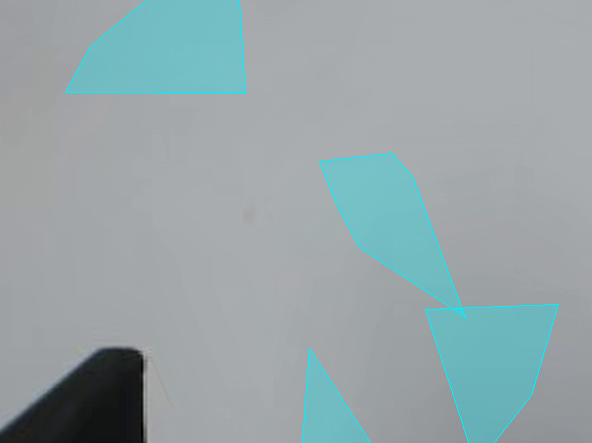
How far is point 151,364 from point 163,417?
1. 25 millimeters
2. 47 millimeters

1

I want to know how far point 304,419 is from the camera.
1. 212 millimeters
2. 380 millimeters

2

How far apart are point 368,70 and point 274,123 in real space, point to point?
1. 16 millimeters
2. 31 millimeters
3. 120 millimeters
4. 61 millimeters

4

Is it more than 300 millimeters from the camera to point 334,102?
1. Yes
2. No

1

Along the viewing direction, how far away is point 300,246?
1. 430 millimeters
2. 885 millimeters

1

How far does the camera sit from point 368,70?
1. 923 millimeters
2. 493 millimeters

2

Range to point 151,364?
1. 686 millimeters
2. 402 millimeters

2

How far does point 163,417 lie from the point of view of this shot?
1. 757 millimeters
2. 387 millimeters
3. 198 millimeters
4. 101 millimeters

2

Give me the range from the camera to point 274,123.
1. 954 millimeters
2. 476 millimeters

2

